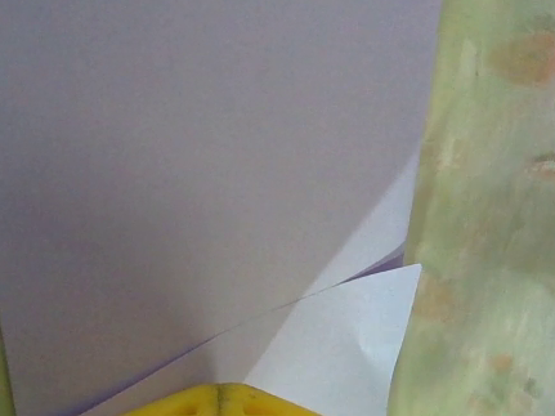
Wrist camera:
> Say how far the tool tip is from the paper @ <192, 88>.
The fingertips are 0.053 metres from the paper @ <192, 88>.
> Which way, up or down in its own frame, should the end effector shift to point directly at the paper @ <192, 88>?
In the tool frame, pointing straight at the paper @ <192, 88> requires the gripper to move up.
